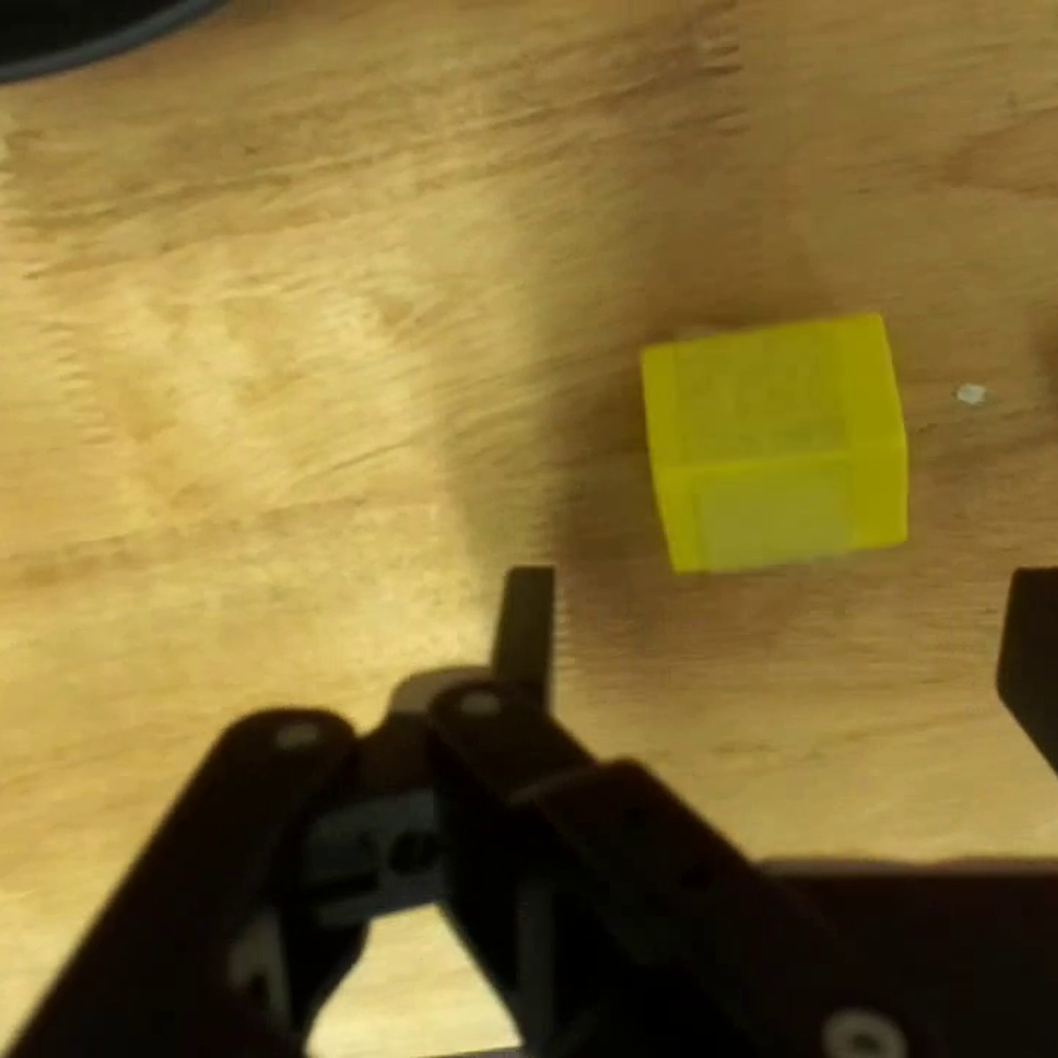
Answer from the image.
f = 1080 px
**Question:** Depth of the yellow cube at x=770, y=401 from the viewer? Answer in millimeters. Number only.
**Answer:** 176

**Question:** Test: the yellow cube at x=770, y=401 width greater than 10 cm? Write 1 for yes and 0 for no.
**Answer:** 0

